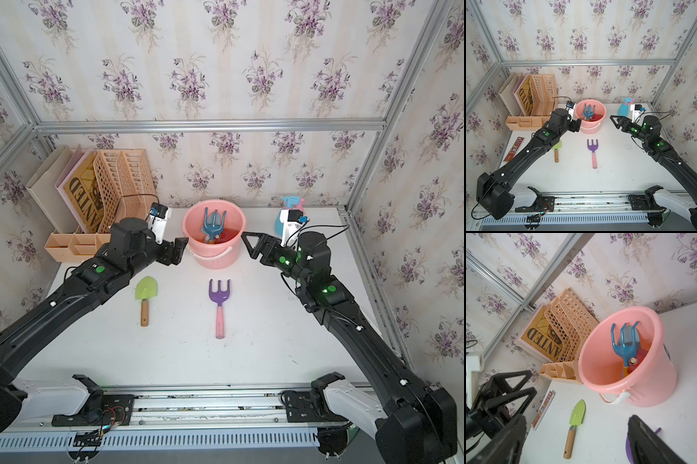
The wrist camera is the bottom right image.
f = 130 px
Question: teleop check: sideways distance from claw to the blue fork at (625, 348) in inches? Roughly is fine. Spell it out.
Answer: right five inches

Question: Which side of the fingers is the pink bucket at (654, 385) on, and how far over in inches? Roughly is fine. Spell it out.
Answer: right six inches

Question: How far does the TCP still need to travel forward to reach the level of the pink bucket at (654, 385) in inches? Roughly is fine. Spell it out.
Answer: six inches

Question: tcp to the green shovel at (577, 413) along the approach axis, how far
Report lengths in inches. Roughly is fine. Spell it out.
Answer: eleven inches

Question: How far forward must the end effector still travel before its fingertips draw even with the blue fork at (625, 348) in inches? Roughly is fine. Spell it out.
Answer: ten inches

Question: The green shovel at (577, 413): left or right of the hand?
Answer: right

